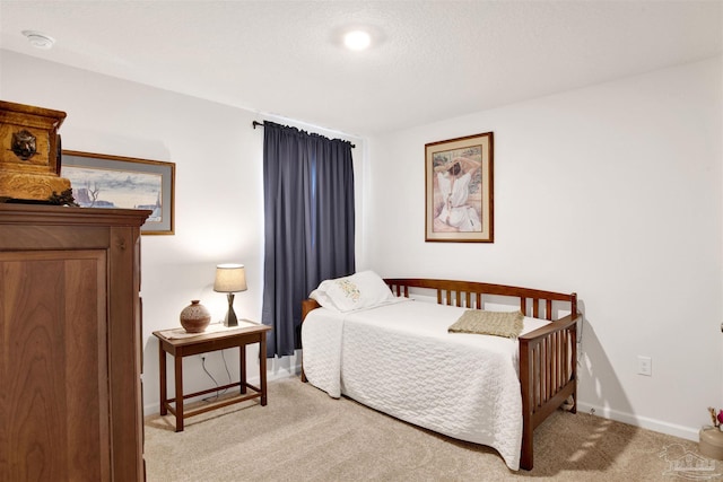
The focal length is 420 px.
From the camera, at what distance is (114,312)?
1.03 meters

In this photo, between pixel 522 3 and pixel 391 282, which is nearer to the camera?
pixel 522 3

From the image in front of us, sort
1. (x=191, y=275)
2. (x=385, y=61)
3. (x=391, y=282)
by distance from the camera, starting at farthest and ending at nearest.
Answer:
(x=391, y=282) > (x=191, y=275) > (x=385, y=61)

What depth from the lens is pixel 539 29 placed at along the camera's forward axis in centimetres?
211

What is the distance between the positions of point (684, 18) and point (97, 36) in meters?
2.95

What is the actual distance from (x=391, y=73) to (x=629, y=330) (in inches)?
90.0

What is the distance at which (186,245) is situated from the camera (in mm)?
3080

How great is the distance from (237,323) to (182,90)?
1.75m

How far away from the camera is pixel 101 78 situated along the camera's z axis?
8.87 feet

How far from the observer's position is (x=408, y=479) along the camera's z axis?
6.98 feet

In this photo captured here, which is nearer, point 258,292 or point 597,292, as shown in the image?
point 597,292

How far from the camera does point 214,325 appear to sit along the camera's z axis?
310cm

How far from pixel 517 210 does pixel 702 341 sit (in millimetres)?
1401

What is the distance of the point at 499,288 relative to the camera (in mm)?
3318

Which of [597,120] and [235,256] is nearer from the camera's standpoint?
[597,120]

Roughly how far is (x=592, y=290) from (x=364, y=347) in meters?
1.64

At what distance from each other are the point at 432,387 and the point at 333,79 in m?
2.09

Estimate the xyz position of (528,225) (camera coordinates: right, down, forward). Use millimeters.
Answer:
(1284, -122, 3213)

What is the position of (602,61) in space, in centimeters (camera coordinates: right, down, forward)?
(144, -107, 249)

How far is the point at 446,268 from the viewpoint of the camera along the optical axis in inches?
147

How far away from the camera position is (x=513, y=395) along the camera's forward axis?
2221 millimetres

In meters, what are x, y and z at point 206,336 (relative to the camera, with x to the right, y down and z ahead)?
(-1.02, 0.63, 2.74)

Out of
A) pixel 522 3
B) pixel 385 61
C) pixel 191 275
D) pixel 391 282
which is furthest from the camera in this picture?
pixel 391 282
